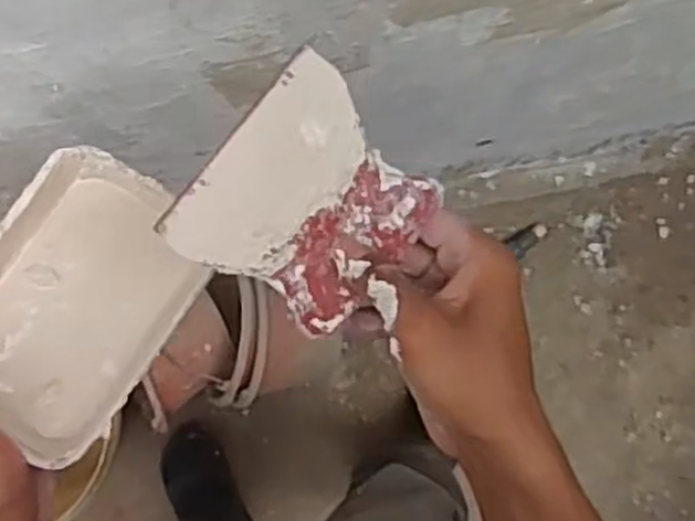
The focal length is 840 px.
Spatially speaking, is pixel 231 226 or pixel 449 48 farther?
pixel 449 48

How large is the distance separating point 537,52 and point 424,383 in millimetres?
555

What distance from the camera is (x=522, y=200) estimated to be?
1.599m

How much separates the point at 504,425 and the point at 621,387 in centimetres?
135.8

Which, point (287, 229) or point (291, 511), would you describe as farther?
point (291, 511)

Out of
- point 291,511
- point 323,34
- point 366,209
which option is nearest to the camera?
point 366,209

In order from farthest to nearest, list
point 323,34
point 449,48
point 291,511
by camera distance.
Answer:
point 291,511 → point 449,48 → point 323,34

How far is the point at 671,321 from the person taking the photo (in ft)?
5.499

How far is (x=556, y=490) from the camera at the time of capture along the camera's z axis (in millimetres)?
384

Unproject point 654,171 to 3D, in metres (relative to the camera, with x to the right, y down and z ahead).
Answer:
(0.555, -0.169, 1.638)

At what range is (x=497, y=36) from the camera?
0.768 meters

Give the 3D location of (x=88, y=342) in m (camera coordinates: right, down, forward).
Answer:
(-0.160, 0.051, 0.506)

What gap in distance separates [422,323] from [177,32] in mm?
321

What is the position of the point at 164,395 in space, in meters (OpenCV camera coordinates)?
(-0.283, 0.207, 1.279)

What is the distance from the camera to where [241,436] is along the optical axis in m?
1.543

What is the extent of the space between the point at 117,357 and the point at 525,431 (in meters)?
0.251

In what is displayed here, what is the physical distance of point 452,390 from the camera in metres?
0.377

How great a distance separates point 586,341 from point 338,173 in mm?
1341

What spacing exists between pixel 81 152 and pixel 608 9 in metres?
0.510

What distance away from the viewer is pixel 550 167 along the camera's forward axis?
60.76 inches

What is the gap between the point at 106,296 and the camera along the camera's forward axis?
504mm

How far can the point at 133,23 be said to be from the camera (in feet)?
1.816

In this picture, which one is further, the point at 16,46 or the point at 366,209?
the point at 16,46
